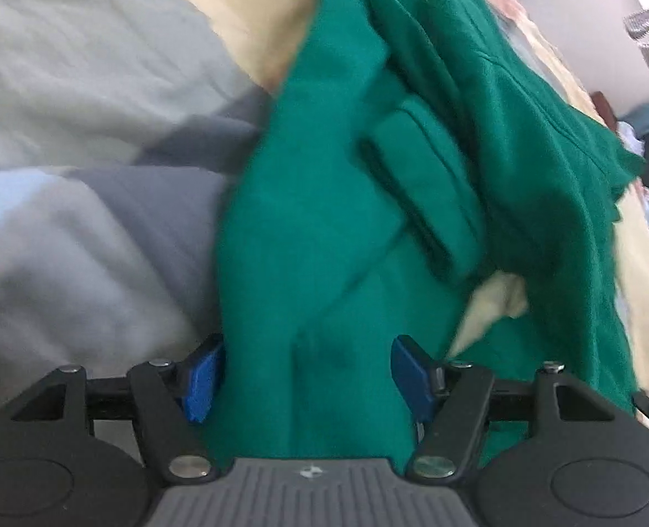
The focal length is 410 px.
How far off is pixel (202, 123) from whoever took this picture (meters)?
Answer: ~0.182 m
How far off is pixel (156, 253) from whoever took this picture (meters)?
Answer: ~0.148 m
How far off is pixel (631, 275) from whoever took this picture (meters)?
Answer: ~0.538 m
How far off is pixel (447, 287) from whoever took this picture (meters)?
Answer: ~0.262 m
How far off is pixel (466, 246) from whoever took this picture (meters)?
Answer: ~0.256 m
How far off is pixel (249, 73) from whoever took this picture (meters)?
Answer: ~0.228 m
